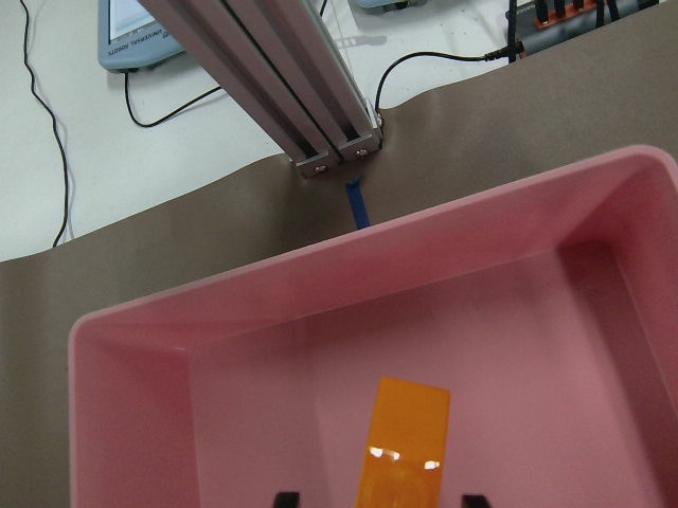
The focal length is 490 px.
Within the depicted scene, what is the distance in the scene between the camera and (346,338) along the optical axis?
0.334 metres

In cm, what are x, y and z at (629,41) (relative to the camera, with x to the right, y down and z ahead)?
(19.3, -14.0, 32.5)

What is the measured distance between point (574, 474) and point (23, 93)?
81.4 cm

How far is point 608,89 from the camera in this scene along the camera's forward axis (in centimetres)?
32.1

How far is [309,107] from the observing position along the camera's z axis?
30.2cm

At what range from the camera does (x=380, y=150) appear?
362mm

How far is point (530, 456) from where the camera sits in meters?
0.280

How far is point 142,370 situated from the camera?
32.7cm

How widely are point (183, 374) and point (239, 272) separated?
142mm

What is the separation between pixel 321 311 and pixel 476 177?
0.142m

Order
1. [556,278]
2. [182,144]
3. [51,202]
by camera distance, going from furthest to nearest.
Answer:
[51,202]
[182,144]
[556,278]

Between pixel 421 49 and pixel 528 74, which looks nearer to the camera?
pixel 528 74

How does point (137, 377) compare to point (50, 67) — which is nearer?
point (137, 377)

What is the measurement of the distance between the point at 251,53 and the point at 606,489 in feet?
0.978

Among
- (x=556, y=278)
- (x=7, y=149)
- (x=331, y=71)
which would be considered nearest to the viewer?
(x=331, y=71)

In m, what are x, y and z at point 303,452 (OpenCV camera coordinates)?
(-0.024, 0.132, 0.323)

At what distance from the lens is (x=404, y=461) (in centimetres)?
14.3

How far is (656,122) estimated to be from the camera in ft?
1.004

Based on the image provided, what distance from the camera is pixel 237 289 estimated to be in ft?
0.921

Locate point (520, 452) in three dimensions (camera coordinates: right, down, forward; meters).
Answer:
(0.104, 0.115, 0.282)

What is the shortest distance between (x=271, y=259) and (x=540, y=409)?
178 millimetres

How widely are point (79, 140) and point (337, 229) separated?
0.457 m

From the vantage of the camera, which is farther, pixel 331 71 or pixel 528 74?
pixel 528 74
